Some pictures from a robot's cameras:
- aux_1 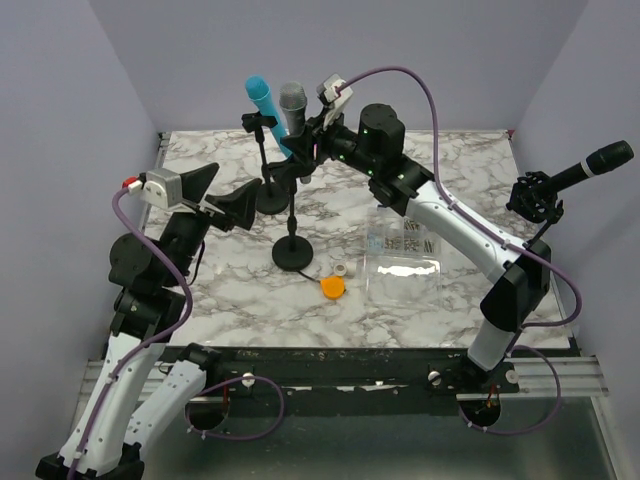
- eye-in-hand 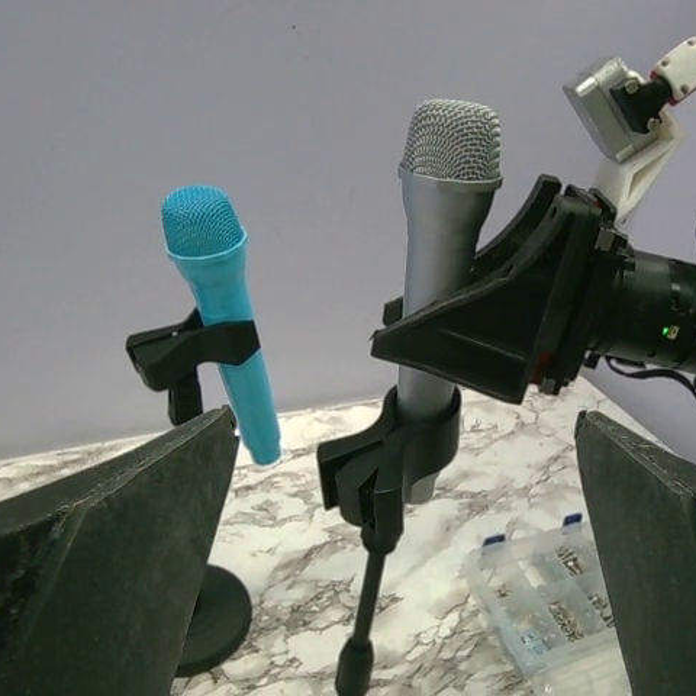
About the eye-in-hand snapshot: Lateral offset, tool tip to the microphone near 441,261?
right by 1.3 centimeters
